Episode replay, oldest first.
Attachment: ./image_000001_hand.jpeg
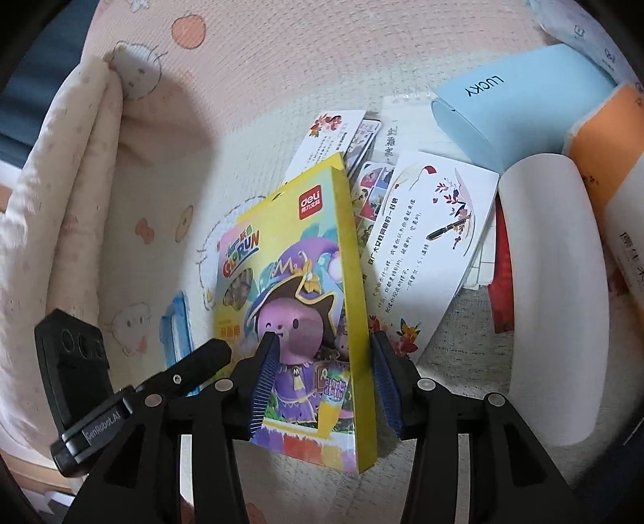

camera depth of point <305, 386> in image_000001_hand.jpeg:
12.0 cm
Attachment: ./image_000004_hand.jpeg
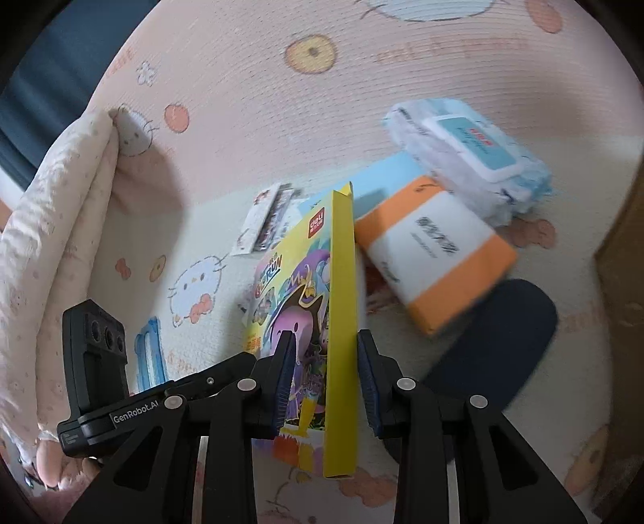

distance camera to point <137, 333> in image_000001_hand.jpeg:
37.1 cm
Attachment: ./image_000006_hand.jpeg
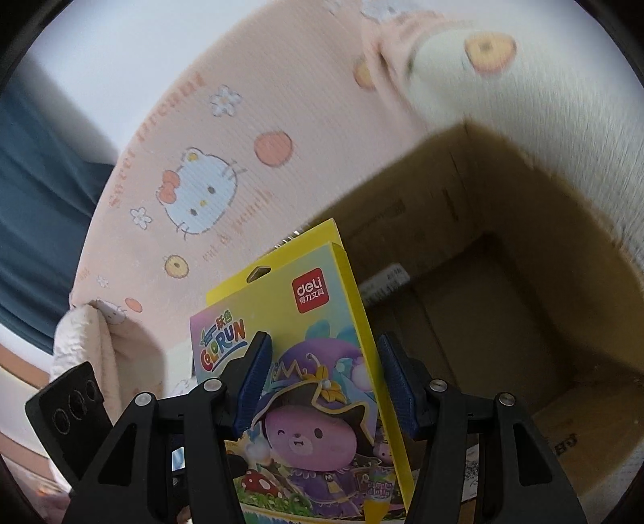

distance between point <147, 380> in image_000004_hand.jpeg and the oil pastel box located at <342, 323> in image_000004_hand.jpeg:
37.1 cm
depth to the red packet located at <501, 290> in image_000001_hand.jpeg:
8.9 cm
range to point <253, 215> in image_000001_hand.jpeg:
17.9 cm
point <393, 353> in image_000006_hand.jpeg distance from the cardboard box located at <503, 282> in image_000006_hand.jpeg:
22.6 cm
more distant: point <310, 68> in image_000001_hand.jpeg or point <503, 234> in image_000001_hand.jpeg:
point <310, 68> in image_000001_hand.jpeg
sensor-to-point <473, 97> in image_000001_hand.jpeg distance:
7.5 cm
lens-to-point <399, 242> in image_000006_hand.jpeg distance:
20.9 cm
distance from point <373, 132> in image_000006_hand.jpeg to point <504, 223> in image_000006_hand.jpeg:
26.1 cm
